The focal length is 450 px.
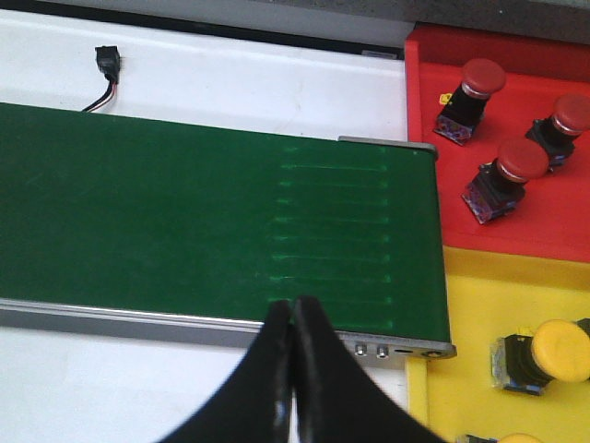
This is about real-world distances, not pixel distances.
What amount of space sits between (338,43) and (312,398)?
48.3cm

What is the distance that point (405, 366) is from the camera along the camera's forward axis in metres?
0.334

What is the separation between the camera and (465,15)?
0.435 meters

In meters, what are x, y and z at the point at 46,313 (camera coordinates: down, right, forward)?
(0.063, -0.152, 0.284)

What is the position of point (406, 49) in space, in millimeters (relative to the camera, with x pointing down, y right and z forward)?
(-165, 117, 467)

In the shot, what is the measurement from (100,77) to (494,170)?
1.245ft

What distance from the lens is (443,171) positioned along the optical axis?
0.429 meters

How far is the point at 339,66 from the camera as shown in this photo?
0.490m

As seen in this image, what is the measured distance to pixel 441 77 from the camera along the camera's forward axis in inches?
19.28

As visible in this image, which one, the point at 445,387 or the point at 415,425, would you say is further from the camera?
the point at 445,387

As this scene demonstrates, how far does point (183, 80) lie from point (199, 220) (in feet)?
0.690

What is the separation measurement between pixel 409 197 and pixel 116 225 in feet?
0.678

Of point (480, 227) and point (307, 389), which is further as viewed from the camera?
point (480, 227)

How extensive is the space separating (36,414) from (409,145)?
1.078ft

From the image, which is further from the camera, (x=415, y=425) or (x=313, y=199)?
(x=313, y=199)

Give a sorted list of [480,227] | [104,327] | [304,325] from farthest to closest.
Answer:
[480,227] > [104,327] > [304,325]

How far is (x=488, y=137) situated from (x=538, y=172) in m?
0.121

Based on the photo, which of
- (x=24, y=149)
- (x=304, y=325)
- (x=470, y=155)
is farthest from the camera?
(x=470, y=155)

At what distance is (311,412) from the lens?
6.9cm

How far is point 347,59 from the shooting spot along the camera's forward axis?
0.497 m

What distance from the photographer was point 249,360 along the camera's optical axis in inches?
3.29

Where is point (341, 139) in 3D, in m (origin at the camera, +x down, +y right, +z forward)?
(-0.055, 0.038, 0.353)

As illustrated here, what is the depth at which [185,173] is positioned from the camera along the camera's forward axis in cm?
32.9
